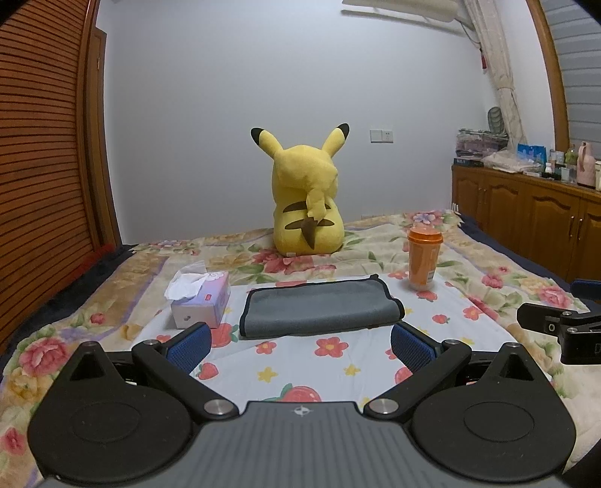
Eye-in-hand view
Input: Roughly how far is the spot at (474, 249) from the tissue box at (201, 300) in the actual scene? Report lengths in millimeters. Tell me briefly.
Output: Around 890 millimeters.
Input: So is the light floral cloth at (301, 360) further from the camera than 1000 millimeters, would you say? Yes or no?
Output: no
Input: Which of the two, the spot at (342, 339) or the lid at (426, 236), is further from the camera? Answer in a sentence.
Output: The lid at (426, 236) sits farther back.
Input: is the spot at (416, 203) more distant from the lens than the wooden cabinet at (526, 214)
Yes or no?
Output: yes
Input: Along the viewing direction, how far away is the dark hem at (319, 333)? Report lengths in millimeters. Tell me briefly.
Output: Approximately 490 millimeters.
